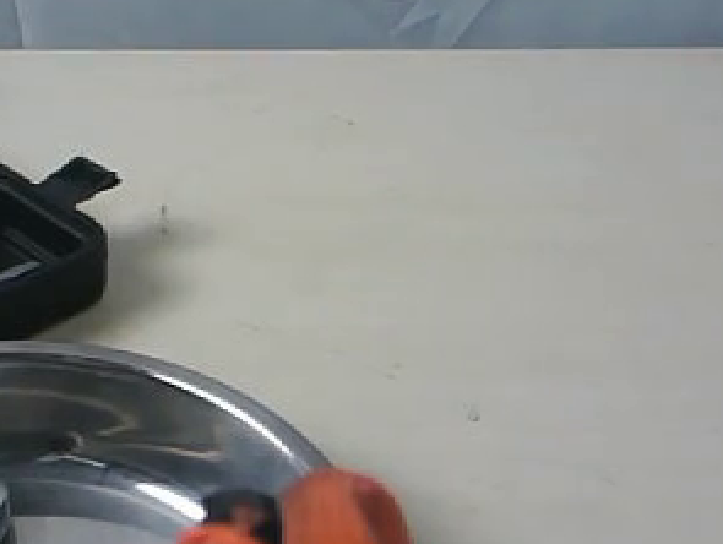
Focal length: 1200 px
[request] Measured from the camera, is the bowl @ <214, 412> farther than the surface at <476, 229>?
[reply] no
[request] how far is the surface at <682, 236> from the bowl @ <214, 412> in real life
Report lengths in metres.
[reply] 0.246 m
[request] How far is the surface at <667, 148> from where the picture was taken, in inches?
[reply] 23.3 in
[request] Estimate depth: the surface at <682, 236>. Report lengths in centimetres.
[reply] 52.3 cm
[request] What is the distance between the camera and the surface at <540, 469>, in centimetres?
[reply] 40.1 cm
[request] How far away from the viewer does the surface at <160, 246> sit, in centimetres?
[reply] 51.3 cm
